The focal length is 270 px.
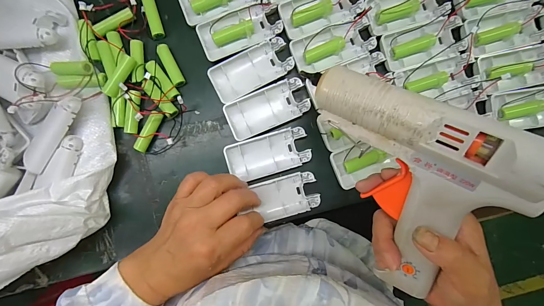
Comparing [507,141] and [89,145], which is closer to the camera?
[507,141]

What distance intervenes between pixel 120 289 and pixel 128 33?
27.8 centimetres

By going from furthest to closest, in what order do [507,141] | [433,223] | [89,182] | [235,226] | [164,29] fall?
[164,29]
[89,182]
[235,226]
[433,223]
[507,141]

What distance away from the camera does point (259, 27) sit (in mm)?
327

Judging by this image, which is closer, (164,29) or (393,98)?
(393,98)

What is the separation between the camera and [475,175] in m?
0.186

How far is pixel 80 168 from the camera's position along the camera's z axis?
0.306 meters

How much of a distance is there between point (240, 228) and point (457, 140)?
0.190 m

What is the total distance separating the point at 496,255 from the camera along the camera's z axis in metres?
1.020

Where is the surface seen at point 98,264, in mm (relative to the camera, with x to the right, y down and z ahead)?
(-201, 129, 317)

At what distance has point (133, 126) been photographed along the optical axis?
316 mm

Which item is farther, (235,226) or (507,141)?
(235,226)

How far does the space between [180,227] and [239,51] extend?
0.665ft

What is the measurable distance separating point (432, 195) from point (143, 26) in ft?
1.148

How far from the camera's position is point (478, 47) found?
0.316 metres

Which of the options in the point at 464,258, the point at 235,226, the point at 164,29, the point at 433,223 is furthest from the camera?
the point at 164,29

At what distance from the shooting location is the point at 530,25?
310mm

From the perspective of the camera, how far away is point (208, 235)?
9.80 inches

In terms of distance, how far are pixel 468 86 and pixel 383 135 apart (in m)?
0.179

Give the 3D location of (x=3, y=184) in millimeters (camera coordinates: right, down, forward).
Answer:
(-274, 32, 279)

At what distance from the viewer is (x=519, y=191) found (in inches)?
6.77

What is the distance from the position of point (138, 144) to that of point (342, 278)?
268 millimetres

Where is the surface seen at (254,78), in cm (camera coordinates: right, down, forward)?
(-2.1, -8.8, 32.5)
